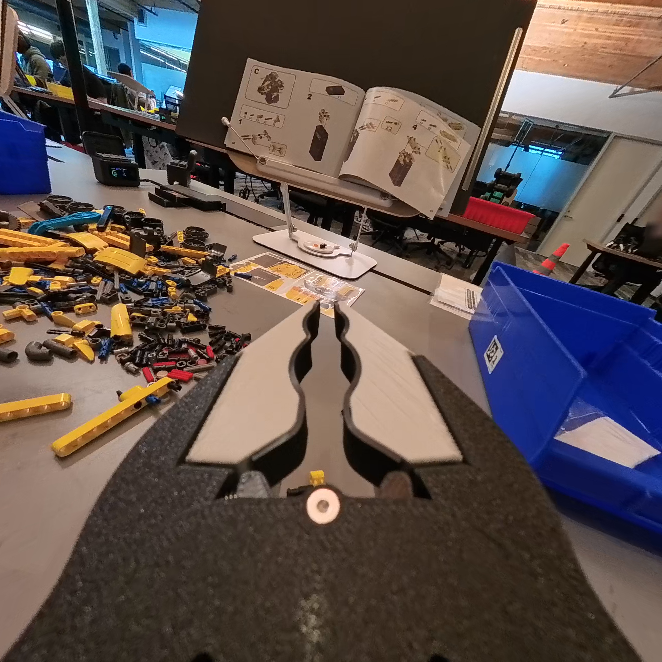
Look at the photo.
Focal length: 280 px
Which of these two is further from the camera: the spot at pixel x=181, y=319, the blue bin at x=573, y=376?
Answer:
The spot at pixel x=181, y=319
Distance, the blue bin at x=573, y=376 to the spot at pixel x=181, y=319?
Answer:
318 mm
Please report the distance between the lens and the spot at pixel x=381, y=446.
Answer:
67 mm
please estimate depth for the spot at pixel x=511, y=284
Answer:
306 mm
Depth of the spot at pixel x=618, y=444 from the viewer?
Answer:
265 mm
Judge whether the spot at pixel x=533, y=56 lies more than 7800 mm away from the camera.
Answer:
No
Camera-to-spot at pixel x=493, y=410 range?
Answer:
272 mm
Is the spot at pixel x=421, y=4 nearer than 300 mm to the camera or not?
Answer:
No
